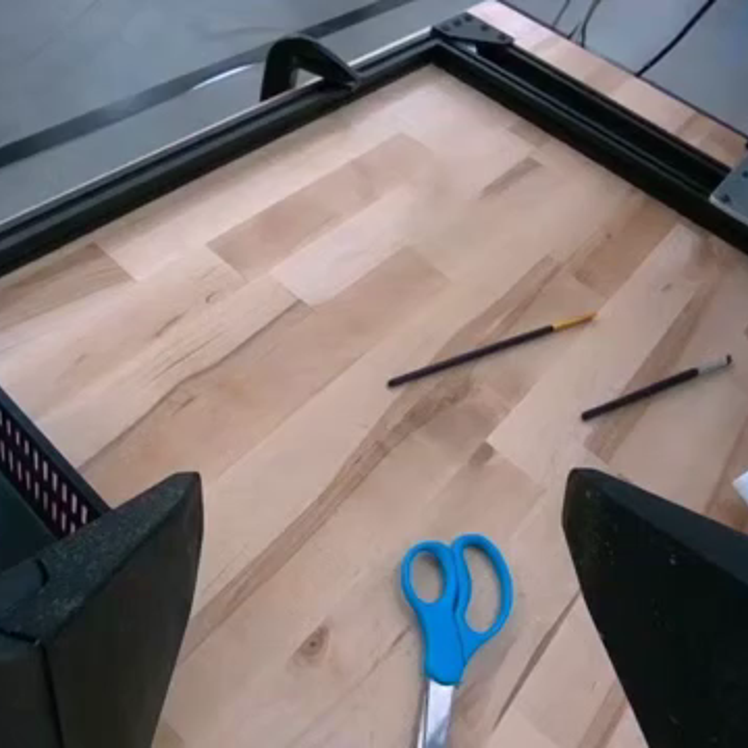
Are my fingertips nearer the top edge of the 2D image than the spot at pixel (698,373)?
No.

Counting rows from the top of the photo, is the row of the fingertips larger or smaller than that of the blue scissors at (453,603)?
Smaller.

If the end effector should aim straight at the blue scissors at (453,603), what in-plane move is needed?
5.2 cm to the right; 15.6 cm down.

